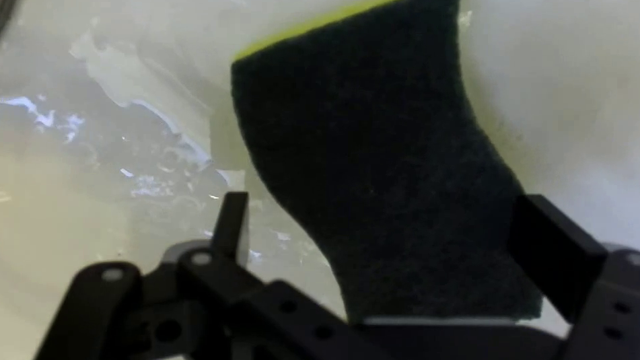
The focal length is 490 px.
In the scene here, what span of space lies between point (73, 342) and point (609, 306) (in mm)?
98

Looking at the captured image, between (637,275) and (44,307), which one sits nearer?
(637,275)

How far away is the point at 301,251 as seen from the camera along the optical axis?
0.608 ft

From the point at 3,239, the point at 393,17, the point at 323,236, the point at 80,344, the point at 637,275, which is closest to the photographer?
the point at 80,344

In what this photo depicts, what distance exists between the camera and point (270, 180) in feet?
0.511

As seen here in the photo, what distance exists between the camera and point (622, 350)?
84mm

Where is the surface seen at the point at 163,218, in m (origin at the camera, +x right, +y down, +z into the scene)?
(-0.058, 0.014, 0.180)

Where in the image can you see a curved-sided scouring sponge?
(384, 151)

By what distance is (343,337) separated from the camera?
8.5 cm

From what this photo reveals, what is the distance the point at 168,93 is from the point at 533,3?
120mm

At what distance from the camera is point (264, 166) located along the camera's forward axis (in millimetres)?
154

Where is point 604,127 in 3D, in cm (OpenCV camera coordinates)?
(9.3, -1.8, 16.9)

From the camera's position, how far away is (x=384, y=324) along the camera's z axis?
10.0cm

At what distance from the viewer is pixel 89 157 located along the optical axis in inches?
6.77

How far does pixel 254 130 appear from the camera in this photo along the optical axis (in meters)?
0.150

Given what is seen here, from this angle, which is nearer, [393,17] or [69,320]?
[69,320]

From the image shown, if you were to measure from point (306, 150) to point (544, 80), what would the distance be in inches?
3.17
